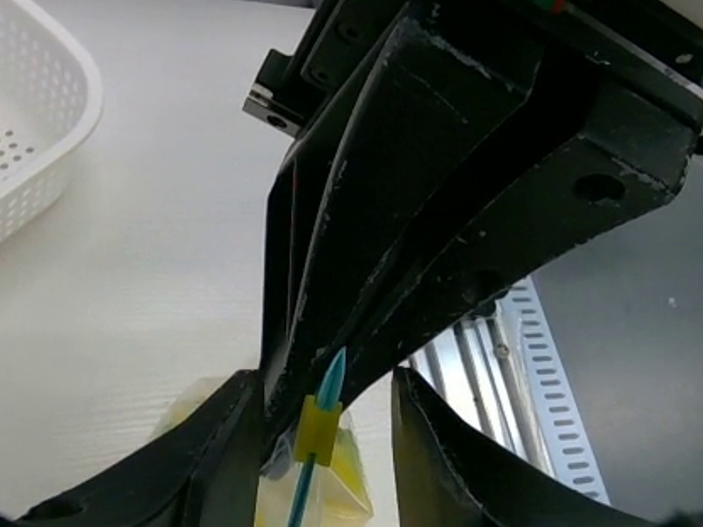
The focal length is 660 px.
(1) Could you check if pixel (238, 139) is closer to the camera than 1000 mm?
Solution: Yes.
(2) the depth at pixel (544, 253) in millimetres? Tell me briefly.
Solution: Looks like 127 mm.
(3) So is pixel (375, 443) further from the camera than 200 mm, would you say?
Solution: Yes.
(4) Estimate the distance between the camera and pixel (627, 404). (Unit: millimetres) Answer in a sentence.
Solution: That's 541 mm.
